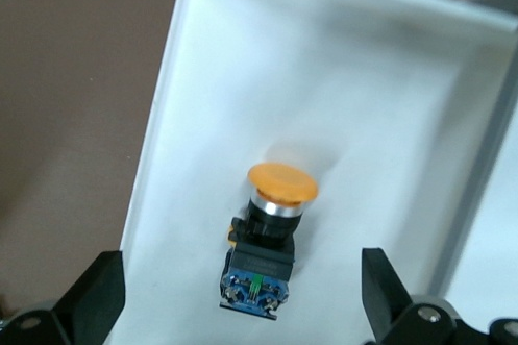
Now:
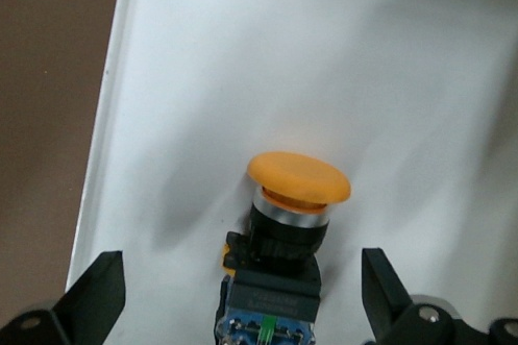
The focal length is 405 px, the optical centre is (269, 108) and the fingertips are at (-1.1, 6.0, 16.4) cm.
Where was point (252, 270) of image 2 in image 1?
[247, 243]
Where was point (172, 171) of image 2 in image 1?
[196, 171]
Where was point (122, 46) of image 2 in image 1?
[165, 85]
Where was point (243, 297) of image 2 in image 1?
[240, 261]
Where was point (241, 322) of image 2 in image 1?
[238, 278]
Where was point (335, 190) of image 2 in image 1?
[307, 192]
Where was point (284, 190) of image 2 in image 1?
[272, 191]
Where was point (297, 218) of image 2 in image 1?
[280, 210]
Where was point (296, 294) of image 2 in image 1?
[277, 261]
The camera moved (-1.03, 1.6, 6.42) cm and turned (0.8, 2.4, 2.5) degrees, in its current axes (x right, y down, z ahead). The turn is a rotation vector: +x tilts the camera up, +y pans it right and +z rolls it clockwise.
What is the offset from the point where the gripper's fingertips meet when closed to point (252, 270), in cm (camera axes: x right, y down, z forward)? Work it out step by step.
Match in image 1: (247, 243)
Lens distortion: small
With the camera's turn undone = (247, 243) rotated by (-0.8, -2.4, -2.5) degrees = (236, 251)
Shift in y = 251 - 270 = -19 px
Pixels from centre = 251 - 108 = 143 px
Depth = (focal length * move down - pixels from centre * move ahead) / shift = (405 * 1.6 - 143 * 6.42) / (-19) = (648 - 918.06) / (-19) = -270.06 / (-19) = 14.2 cm
Right of the camera = (x - centre x) * depth / focal length = (252 - 269) * 14.2 / 405 = -0.6 cm
Down from the camera = (y - centre y) * depth / focal length = (270 - 108) * 14.2 / 405 = 5.7 cm
From the fingertips = (right, down, depth) - fingertips = (-0.6, 5.7, 14.2) - (-1.1, 6.0, 16.4) = (0.5, -0.3, -2.2) cm
Would closing now pinch that exact spot? yes
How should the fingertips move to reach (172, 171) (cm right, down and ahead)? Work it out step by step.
Match in image 1: (196, 171)
Lens distortion: small
With the camera's turn undone = (196, 171) rotated by (-0.8, -2.4, -2.5) degrees = (181, 181)
Shift in y = 181 - 171 = 10 px
Pixels from centre = 181 - 108 = 73 px
Depth = (focal length * move down - pixels from centre * move ahead) / shift = (405 * 1.6 - 73 * 6.42) / 10 = (648 - 468.66) / 10 = 179.34 / 10 = 17.9 cm
Right of the camera = (x - centre x) * depth / focal length = (172 - 269) * 17.9 / 405 = -4.3 cm
Down from the camera = (y - centre y) * depth / focal length = (171 - 108) * 17.9 / 405 = 2.8 cm
From the fingertips = (right, down, depth) - fingertips = (-4.3, 2.8, 17.9) - (-1.1, 6.0, 16.4) = (-3.2, -3.2, 1.5) cm
Would closing now pinch that exact spot? no
